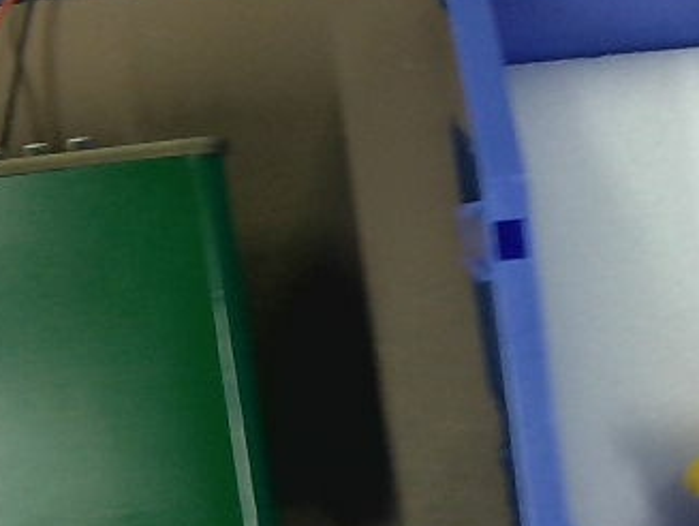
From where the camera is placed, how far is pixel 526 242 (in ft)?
0.81

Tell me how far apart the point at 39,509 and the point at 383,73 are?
0.20 m

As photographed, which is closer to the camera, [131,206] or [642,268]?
[131,206]

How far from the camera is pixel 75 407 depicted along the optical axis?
0.33 m

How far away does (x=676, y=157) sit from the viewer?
35.1 cm

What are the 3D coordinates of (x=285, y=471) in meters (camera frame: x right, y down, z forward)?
(-0.025, 0.082, 0.394)

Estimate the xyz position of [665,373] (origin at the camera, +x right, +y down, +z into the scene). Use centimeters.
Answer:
(11.7, 4.1, 35.9)

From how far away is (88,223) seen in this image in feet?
1.06

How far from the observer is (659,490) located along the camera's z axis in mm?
362

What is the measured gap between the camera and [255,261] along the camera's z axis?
1.277ft

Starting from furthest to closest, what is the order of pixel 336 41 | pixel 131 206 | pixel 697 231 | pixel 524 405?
pixel 336 41 → pixel 697 231 → pixel 131 206 → pixel 524 405

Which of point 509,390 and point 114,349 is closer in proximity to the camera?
point 509,390

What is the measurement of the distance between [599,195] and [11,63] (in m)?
0.23

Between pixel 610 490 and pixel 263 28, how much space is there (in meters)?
0.22

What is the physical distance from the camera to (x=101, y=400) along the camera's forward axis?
328 mm

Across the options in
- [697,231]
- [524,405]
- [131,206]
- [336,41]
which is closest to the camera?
[524,405]

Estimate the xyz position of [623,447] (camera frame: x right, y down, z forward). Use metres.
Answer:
(0.102, 0.069, 0.362)

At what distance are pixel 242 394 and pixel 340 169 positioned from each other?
4.06 inches

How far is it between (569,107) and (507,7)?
5.0 cm

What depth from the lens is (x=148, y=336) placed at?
12.85 inches

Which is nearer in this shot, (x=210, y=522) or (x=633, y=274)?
(x=210, y=522)

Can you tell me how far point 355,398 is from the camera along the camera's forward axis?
15.35 inches

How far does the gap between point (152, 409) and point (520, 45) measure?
17.5 centimetres
